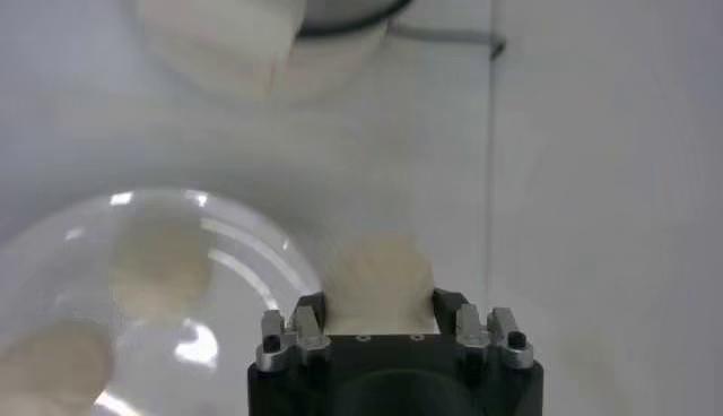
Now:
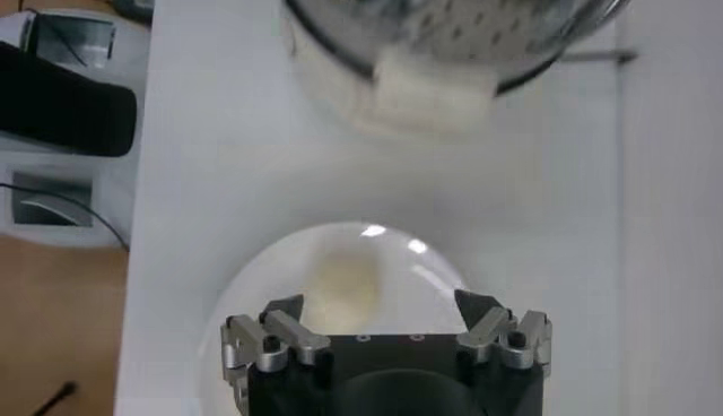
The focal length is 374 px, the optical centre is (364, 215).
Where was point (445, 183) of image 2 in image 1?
[302, 155]
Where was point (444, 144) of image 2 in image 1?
[304, 112]
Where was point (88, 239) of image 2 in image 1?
out of view
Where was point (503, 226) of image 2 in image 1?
[364, 207]
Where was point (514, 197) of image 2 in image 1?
[378, 176]
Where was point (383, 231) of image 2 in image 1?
[217, 200]
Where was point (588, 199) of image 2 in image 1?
[455, 185]
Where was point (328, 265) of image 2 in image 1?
[145, 237]
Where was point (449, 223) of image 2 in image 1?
[303, 199]
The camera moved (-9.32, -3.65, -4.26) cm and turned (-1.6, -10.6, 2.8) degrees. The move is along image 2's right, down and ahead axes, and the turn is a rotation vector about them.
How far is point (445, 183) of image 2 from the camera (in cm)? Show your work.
In image 1: (302, 155)
Lens distortion: small
With the camera's turn undone = (302, 155) rotated by (1.6, 10.6, -2.8) degrees = (369, 147)
Disparity in x = 369 - 445 = -76 px
Pixels from centre = 369 - 364 = 5 px
Depth = (focal length * move right - pixels from centre * move ahead) / disparity = (374 * (-9.32) - 5 * (-4.26)) / (-76) = (-3485.68 - (-21.3)) / (-76) = -3464.38 / (-76) = 45.6 cm
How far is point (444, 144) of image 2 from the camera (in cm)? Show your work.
In image 1: (304, 112)
Lens distortion: small
With the camera's turn undone = (304, 112) rotated by (1.6, 10.6, -2.8) degrees = (368, 103)
Disparity in x = 368 - 444 = -76 px
Pixels from centre = 368 - 364 = 4 px
Depth = (focal length * move right - pixels from centre * move ahead) / disparity = (374 * (-9.32) - 4 * (-4.26)) / (-76) = (-3485.68 - (-17.04)) / (-76) = -3468.64 / (-76) = 45.6 cm
